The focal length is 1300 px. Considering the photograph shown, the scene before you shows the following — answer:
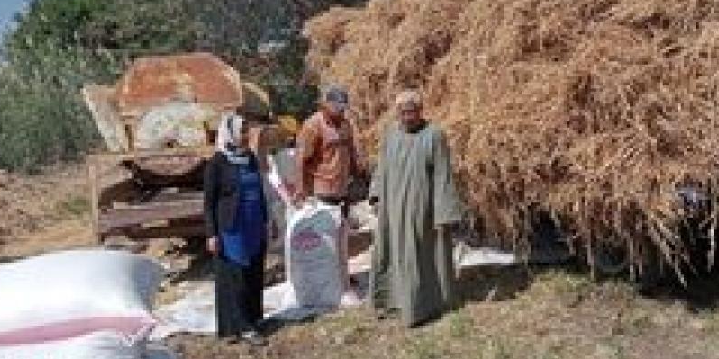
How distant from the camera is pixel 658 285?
793 centimetres

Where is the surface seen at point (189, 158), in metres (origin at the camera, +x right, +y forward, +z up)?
(-1.34, 10.28, 0.16)

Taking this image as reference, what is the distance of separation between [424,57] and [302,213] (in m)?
1.42

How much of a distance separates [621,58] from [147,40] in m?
14.7

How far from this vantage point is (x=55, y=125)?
19533mm

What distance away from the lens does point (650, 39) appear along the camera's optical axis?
24.9ft

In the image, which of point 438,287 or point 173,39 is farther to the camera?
point 173,39

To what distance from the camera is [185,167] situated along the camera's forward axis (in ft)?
33.8

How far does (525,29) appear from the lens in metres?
7.95

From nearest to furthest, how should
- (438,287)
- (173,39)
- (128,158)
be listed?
(438,287) < (128,158) < (173,39)

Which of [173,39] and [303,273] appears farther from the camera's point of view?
[173,39]

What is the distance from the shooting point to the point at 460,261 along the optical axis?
8820 mm

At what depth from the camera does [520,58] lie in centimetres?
791

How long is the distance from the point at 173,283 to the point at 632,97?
4.41 m

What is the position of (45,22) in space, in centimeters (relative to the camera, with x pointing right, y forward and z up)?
(-762, 3178, 381)

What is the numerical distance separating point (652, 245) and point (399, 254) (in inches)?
60.1

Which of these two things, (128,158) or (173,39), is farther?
(173,39)

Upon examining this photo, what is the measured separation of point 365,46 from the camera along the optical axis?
10.1 m

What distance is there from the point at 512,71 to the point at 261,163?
1.86 metres

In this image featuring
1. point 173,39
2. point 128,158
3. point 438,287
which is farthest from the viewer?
point 173,39

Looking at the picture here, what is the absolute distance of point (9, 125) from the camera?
63.2 feet

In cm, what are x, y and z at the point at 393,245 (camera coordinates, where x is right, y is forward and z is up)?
(21, 801, -40)

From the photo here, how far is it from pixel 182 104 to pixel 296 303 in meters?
2.83
